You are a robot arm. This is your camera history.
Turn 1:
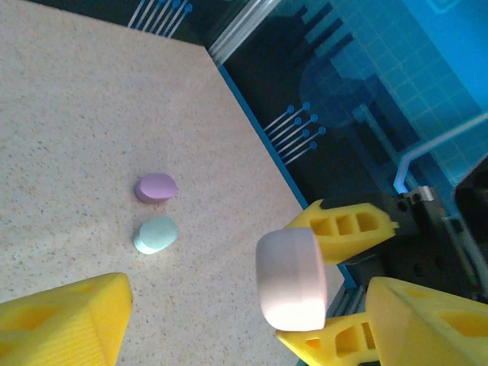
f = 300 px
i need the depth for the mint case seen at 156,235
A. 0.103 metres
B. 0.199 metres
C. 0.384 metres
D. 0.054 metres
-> C
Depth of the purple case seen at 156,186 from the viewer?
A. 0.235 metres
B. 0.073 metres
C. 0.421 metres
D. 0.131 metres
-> C
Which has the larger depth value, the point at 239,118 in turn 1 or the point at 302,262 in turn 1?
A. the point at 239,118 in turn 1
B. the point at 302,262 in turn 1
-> A
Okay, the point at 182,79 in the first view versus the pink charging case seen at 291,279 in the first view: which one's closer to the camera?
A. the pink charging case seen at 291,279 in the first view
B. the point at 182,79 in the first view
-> A
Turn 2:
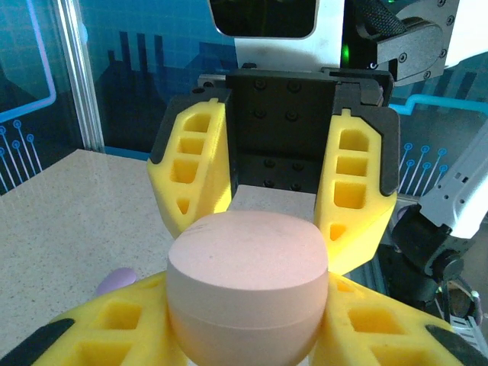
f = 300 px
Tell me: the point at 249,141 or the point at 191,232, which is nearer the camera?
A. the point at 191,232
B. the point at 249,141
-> A
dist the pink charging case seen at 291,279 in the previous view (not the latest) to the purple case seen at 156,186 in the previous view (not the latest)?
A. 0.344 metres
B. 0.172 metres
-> A
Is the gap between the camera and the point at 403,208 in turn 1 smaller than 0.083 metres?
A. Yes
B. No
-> B
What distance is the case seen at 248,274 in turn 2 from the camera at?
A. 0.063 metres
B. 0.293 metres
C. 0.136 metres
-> A
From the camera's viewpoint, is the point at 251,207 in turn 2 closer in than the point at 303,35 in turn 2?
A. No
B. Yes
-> A
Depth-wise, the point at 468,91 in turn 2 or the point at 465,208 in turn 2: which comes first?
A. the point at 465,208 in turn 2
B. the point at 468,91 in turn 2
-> A
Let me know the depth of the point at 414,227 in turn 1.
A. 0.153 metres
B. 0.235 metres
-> A
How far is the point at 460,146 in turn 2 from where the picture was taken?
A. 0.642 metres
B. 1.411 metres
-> A
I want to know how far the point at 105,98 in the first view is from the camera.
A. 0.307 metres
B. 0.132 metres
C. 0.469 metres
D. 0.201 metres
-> C
